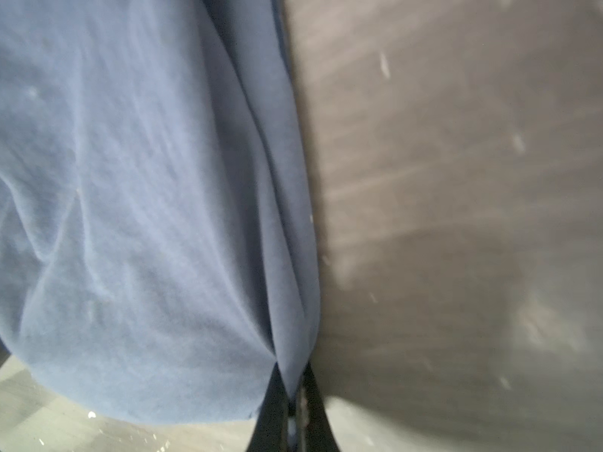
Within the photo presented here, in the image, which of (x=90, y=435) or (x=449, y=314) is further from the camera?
(x=90, y=435)

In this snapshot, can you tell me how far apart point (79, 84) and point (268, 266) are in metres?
0.079

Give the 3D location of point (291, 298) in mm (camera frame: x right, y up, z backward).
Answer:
(-4, -22, -82)

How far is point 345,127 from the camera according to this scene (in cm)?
6.7

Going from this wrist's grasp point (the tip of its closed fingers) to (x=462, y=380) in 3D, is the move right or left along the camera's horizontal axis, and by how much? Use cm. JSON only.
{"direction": "right", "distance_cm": 4.9}

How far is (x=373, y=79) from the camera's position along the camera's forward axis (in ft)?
0.205

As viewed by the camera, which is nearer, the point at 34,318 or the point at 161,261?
the point at 161,261

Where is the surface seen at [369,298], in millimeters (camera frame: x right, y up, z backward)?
(21, -21, -79)

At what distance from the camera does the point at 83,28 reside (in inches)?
2.78

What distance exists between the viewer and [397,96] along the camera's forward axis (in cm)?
6.1

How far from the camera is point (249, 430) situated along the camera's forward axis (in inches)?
4.83

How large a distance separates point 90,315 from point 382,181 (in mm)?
126

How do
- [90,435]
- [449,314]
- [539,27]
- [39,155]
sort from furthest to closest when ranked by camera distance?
[90,435], [39,155], [449,314], [539,27]

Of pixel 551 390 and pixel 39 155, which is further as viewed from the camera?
pixel 39 155

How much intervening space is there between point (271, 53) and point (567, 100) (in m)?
0.063

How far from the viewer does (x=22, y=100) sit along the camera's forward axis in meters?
0.093

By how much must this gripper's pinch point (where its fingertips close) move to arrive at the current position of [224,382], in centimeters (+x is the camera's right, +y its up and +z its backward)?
(-2.8, -0.8, -0.6)

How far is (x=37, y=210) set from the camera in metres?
0.105

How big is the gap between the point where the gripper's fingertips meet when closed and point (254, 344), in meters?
0.018

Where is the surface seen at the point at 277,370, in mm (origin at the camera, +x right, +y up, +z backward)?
(-8, -46, -86)

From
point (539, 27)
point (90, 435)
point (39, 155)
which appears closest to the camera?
point (539, 27)

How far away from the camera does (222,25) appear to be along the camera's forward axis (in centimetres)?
6.2

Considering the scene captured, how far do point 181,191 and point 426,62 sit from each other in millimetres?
70

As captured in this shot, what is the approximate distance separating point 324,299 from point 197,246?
4.5 centimetres

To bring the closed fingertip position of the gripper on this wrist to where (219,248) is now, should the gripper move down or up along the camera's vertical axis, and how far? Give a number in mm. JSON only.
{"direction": "up", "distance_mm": 44}

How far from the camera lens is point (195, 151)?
2.62 inches
